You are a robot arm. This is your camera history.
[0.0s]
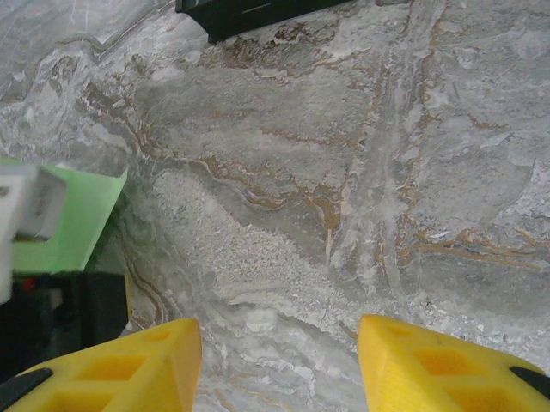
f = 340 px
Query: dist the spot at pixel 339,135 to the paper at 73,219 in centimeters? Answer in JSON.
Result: {"estimate_cm": 24.8}
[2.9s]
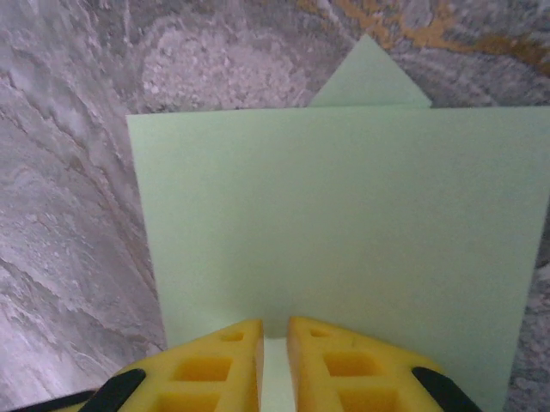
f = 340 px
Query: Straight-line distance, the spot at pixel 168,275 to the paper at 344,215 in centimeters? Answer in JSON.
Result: {"estimate_cm": 7.3}
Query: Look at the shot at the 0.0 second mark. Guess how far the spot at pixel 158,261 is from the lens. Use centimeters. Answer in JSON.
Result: {"estimate_cm": 27.4}
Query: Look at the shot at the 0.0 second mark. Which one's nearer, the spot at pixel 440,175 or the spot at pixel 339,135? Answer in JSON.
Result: {"estimate": "spot at pixel 440,175"}
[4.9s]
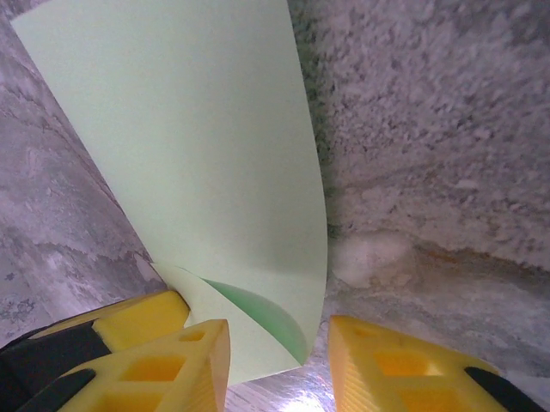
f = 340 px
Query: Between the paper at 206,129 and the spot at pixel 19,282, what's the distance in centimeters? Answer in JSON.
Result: {"estimate_cm": 67.8}
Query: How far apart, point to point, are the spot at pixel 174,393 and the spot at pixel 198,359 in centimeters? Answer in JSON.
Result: {"estimate_cm": 1.1}
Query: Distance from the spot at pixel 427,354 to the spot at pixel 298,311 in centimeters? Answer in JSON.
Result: {"estimate_cm": 4.5}
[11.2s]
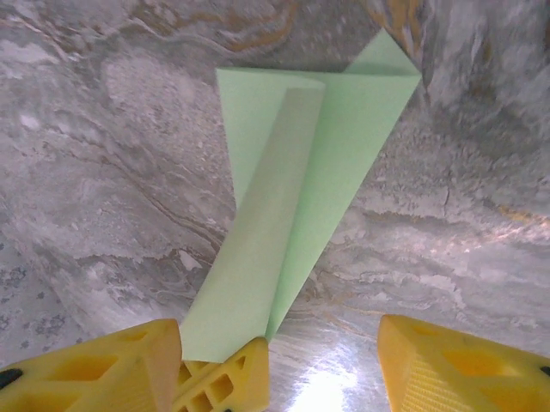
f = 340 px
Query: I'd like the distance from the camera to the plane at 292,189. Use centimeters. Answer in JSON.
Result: {"estimate_cm": 13.0}
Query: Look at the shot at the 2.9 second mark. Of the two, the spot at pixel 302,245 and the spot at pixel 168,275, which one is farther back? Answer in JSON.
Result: {"estimate": "spot at pixel 168,275"}
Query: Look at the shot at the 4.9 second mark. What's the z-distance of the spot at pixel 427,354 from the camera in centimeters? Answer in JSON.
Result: {"estimate_cm": 6.8}
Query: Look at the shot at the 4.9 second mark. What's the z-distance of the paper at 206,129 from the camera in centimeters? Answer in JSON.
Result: {"estimate_cm": 9.2}
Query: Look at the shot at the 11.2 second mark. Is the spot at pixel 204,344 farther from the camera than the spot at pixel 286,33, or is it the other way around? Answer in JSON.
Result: {"estimate": "spot at pixel 204,344"}
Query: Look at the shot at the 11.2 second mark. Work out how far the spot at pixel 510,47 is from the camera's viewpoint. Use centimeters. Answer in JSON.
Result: {"estimate_cm": 8.2}
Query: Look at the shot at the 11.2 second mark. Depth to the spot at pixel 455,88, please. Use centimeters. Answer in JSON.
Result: {"estimate_cm": 9.3}
